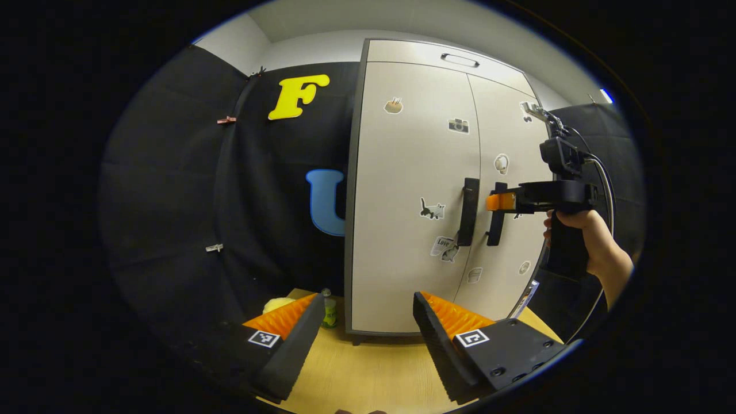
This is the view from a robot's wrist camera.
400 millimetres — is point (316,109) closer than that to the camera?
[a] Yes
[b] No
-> [b]
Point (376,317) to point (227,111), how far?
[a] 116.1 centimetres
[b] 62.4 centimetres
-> [a]
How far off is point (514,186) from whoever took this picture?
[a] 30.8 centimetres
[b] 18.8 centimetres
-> [a]
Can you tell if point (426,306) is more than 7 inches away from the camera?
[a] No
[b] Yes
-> [a]
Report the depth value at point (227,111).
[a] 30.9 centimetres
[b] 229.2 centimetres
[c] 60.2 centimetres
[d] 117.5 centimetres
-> [c]
